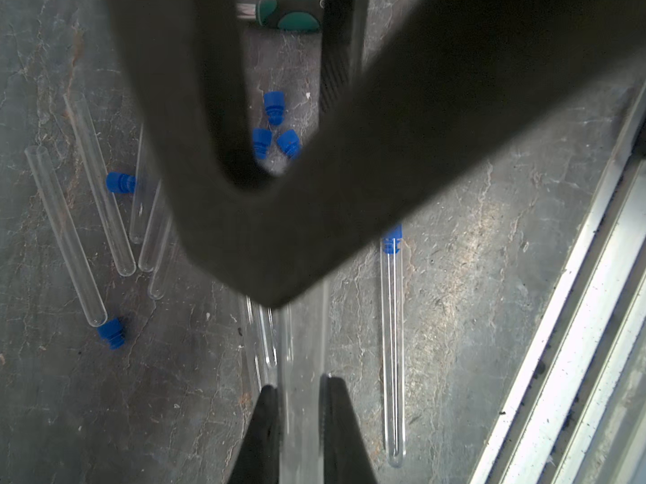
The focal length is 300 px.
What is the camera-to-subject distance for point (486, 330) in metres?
0.227

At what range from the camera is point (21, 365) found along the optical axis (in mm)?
236

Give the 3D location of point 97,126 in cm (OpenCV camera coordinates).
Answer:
(-19.3, -9.2, 23.9)

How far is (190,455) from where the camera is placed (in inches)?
9.05

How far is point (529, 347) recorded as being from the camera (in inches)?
8.91

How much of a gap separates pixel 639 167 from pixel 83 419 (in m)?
0.454

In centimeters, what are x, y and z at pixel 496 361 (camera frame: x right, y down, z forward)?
(12.1, 7.9, 22.6)

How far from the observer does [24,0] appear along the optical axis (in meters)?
0.244

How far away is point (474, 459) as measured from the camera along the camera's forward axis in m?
0.225

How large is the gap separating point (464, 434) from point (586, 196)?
0.179 metres

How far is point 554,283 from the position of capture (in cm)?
22.7

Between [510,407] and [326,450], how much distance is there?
20.9cm

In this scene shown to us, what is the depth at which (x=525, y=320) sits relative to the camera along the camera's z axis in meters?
0.227

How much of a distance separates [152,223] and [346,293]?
165 mm

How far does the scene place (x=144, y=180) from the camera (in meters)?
0.237

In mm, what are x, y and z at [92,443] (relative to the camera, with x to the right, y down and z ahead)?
(-187, 153, 232)

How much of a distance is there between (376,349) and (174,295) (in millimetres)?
161

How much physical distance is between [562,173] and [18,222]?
17.10 inches
